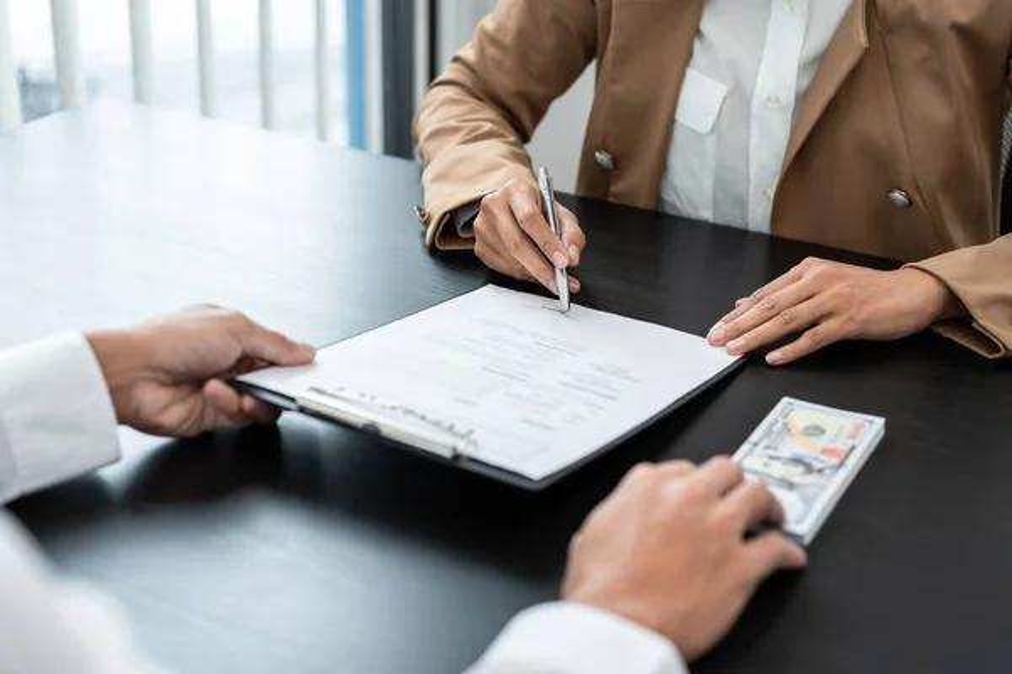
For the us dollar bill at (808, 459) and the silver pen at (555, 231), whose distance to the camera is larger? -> The silver pen
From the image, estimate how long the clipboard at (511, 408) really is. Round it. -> About 1 ft
